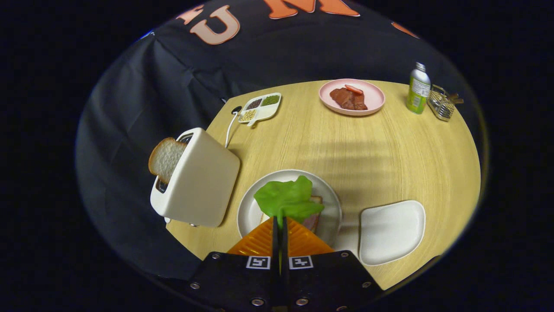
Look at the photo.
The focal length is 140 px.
Question: Find the depth of the round plate @ (249, 212). No need to be exact.
Answer: Approximately 0.27 m

Question: In this picture, how far from the camera is the greens @ (288, 200)? No need to be exact.
Answer: Approximately 0.16 m

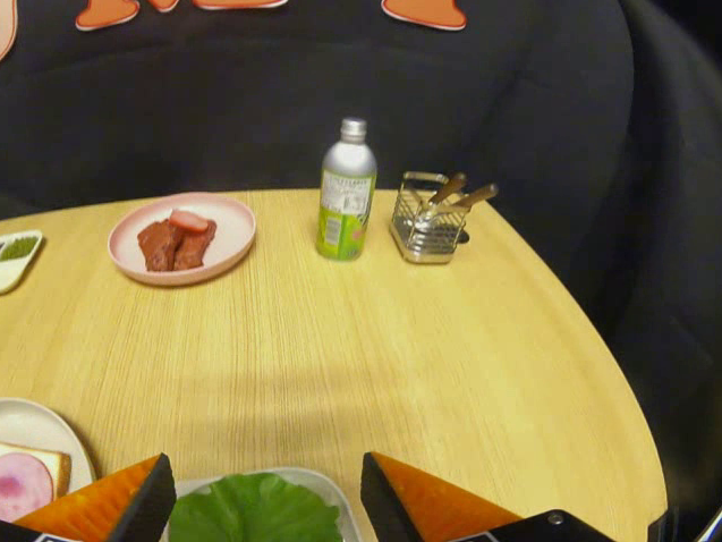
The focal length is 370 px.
Question: Find the depth of the green-labelled bottle @ (346, 193). No need to be exact.
Answer: Approximately 0.41 m

Question: In this picture, how far from the camera is the white plate @ (3, 431)? No need to be exact.
Answer: Approximately 0.18 m

